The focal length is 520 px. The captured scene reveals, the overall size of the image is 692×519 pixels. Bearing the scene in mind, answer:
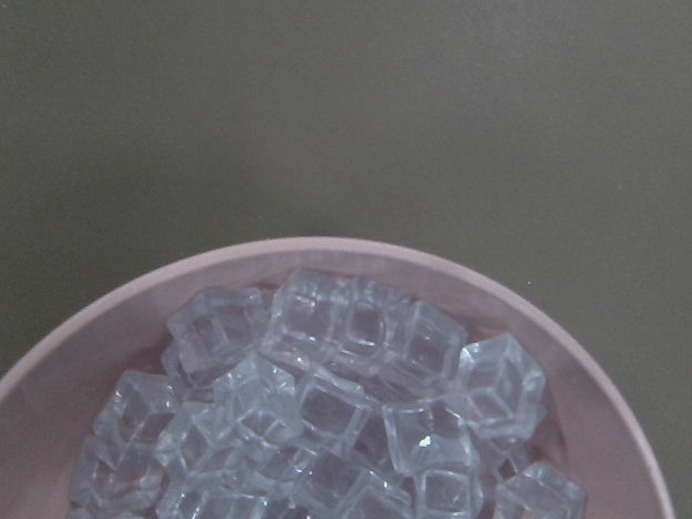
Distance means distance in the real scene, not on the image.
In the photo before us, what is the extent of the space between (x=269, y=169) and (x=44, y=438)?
135mm

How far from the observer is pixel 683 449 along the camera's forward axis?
250mm

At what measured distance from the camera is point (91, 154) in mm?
225

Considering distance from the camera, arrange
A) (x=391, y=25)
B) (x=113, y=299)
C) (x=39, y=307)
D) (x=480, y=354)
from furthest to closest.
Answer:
1. (x=391, y=25)
2. (x=39, y=307)
3. (x=480, y=354)
4. (x=113, y=299)

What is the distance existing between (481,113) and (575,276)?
0.090m

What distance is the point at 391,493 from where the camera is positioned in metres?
0.177

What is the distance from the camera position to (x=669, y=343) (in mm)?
252

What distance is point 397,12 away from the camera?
0.245 meters

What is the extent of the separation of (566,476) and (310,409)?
9.3 centimetres

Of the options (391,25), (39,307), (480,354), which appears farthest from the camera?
(391,25)

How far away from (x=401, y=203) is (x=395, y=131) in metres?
0.033

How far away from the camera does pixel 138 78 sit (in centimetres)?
22.9

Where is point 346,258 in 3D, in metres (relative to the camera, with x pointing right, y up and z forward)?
(0.000, 0.000, 0.149)

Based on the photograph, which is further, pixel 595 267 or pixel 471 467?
pixel 595 267

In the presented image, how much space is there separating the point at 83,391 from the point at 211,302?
0.049 meters

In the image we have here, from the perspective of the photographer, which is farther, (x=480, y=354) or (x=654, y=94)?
(x=654, y=94)

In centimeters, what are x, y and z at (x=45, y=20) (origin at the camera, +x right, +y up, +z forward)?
(-13.1, 10.4, 22.5)

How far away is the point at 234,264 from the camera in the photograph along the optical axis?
5.59 inches

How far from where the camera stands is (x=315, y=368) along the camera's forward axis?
6.69 inches

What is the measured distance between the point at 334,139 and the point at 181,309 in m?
0.112

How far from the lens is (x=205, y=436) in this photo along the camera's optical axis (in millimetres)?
167

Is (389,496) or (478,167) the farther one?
(478,167)

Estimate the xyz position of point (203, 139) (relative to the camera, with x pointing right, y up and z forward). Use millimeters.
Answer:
(-63, 53, 231)
